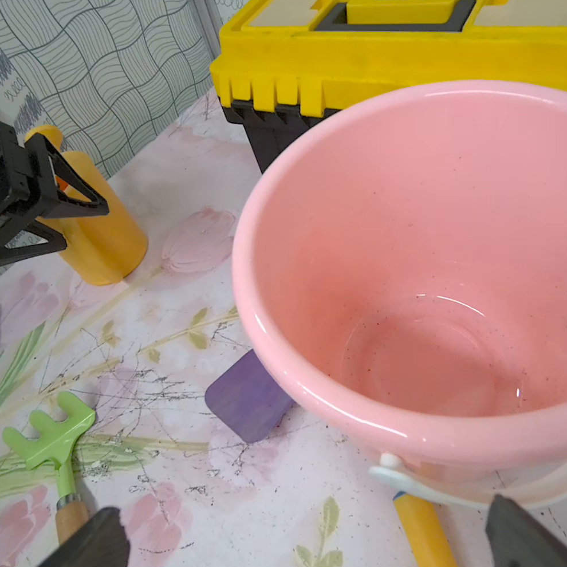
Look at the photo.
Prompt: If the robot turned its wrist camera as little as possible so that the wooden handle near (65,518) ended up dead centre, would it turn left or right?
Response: left

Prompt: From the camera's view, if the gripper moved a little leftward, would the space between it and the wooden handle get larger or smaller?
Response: smaller

